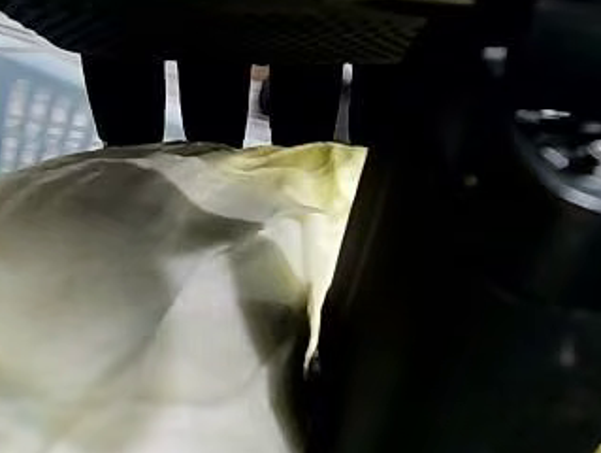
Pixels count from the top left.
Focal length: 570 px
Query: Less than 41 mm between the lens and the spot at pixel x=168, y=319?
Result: No
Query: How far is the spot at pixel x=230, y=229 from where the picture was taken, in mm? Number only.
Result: 78
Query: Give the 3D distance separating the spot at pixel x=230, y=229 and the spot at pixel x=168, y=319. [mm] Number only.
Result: 16
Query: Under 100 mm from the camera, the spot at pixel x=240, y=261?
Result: Yes
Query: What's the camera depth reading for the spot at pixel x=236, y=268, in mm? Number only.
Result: 72
